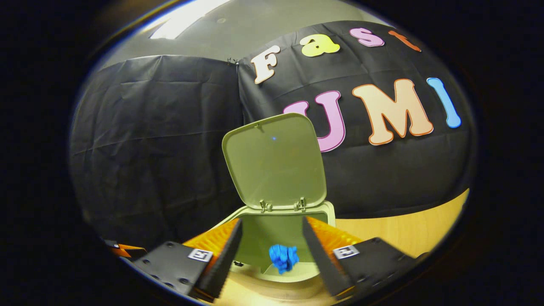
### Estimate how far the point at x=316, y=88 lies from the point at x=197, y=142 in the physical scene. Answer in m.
Roughly 0.842 meters.

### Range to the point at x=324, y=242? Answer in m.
Its depth is about 0.084 meters.

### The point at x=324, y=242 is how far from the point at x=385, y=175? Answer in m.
Estimated: 0.637 meters.

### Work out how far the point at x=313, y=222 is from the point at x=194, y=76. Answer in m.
The distance is about 1.284 meters.

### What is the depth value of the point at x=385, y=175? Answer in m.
Roughly 0.479 meters from the viewpoint.

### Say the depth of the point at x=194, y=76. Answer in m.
Looks like 0.789 meters.

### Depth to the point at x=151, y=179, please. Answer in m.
Somewhere near 0.699 meters.

